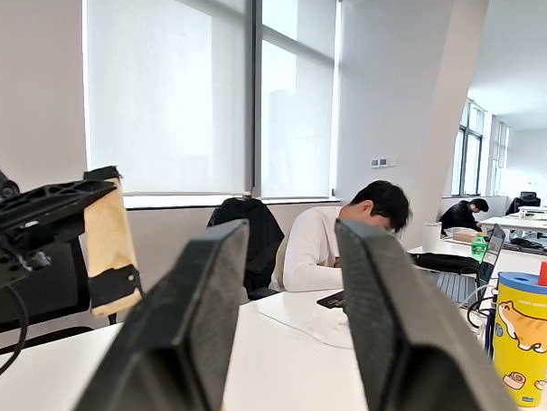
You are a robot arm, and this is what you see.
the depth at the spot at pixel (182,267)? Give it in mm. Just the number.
70
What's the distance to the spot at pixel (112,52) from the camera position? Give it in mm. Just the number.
1610
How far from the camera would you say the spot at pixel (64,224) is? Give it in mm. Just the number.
212
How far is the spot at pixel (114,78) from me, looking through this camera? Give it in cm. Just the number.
162.4
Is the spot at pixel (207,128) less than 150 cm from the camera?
No.
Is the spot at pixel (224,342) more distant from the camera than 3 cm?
Yes.
